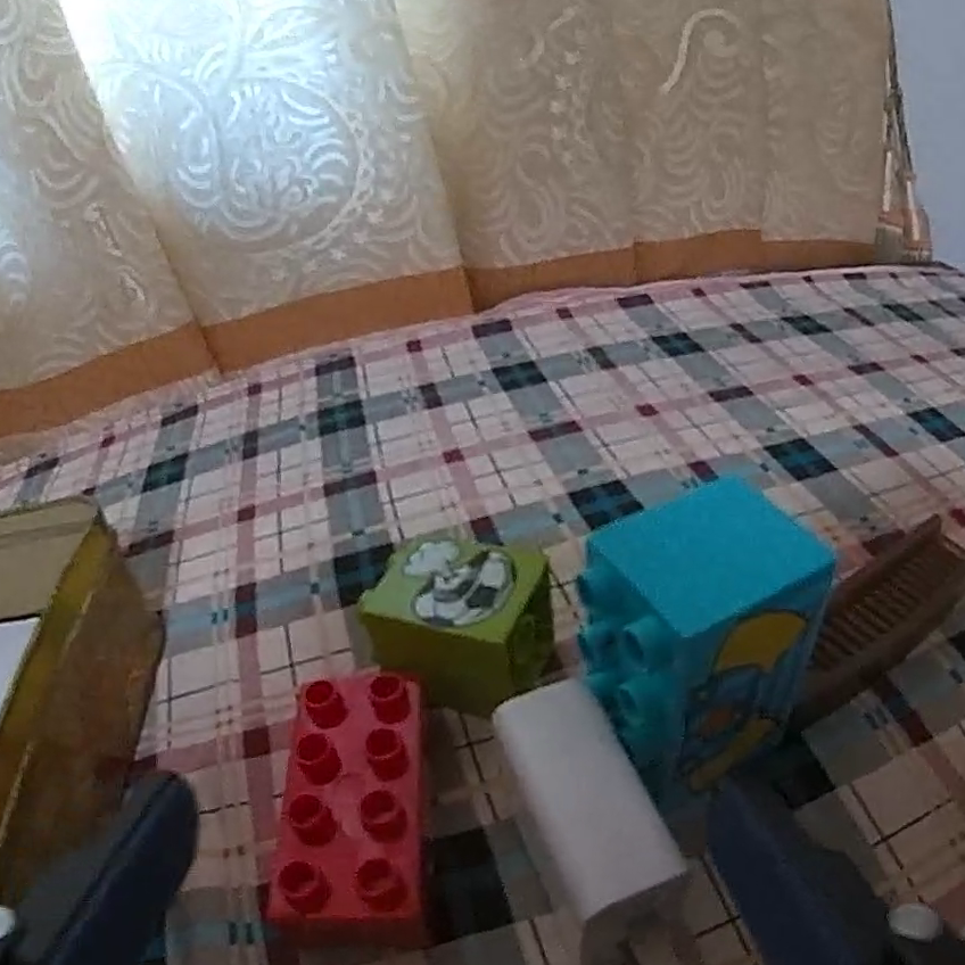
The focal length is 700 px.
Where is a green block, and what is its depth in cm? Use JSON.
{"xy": [460, 625], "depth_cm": 16.0}
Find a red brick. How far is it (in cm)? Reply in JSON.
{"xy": [357, 813], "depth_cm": 14.0}
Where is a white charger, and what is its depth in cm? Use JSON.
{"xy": [591, 835], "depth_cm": 11.2}
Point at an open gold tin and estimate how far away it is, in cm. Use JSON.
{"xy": [79, 676], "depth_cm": 16.1}
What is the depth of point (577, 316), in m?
0.349
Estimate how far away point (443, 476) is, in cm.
25.9
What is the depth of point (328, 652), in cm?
20.2
